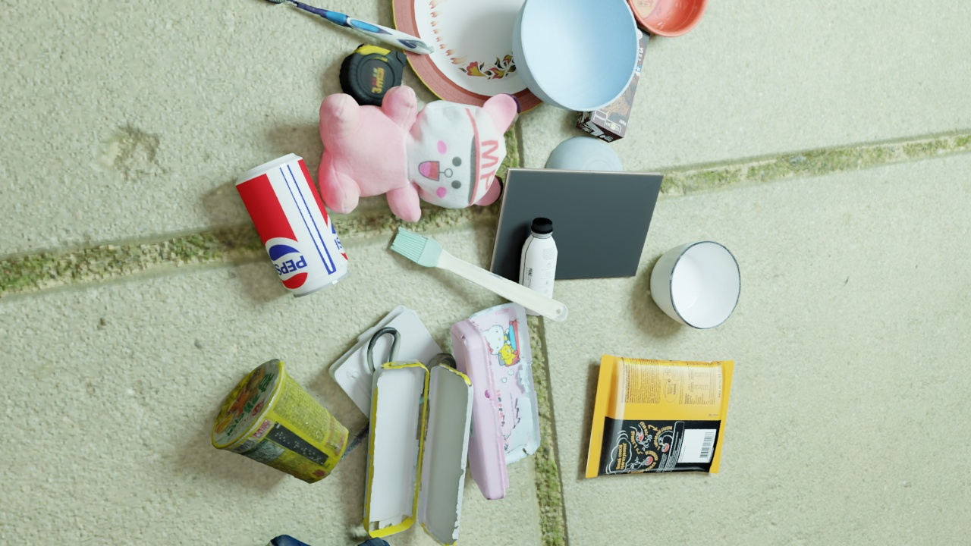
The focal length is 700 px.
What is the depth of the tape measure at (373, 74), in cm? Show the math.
Edges: (339, 74), (402, 74)
Real span: about 6.7 cm
Apparent span = 402 - 339 = 63 px
Distance from the camera = focal length * real span / apparent span = 700 * 6.7 / 63 = 74.4 cm
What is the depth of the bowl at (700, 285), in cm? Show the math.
Edges: (650, 285), (740, 285)
Real span: about 11.8 cm
Apparent span = 740 - 650 = 90 px
Distance from the camera = focal length * real span / apparent span = 700 * 11.8 / 90 = 91.8 cm
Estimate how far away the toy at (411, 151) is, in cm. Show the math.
Edges: (318, 115), (517, 115)
Real span: about 21.1 cm
Apparent span = 517 - 318 = 199 px
Distance from the camera = focal length * real span / apparent span = 700 * 21.1 / 199 = 74.2 cm
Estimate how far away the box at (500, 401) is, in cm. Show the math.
Edges: (478, 311), (504, 495)
Real span: about 21.2 cm
Apparent span = sqrt((504 - 478)^2 + (495 - 311)^2) = 186 px
Distance from the camera = focal length * real span / apparent span = 700 * 21.2 / 186 = 79.8 cm
